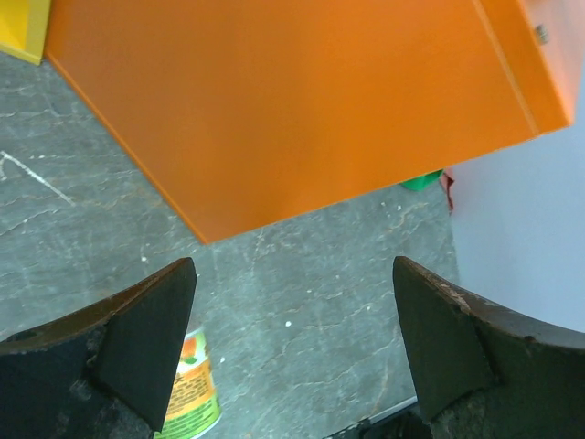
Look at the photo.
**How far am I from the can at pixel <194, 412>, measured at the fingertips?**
21.4 centimetres

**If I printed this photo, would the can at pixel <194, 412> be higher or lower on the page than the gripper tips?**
lower

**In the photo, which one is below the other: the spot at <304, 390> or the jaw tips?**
the spot at <304, 390>

